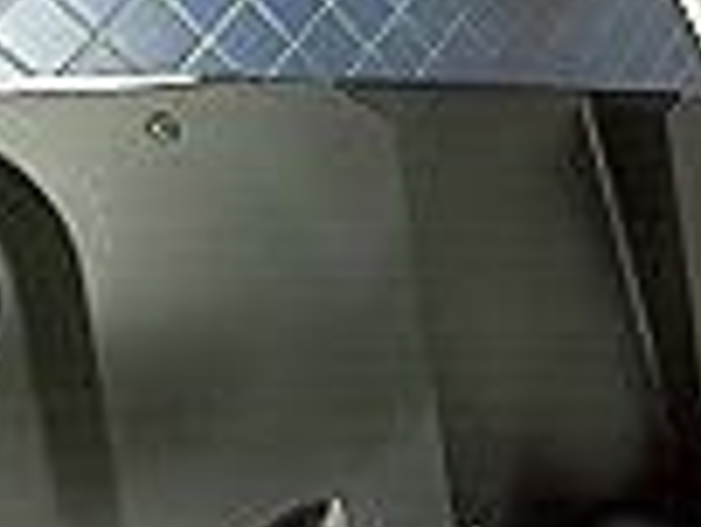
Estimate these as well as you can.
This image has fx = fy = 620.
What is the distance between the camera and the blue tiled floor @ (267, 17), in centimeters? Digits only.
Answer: 51.5
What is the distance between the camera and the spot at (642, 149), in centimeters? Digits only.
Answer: 36.1
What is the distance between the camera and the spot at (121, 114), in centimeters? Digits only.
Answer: 20.6
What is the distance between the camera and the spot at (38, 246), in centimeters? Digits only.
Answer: 18.7
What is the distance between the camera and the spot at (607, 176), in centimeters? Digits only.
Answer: 37.8
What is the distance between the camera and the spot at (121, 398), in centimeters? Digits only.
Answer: 19.7
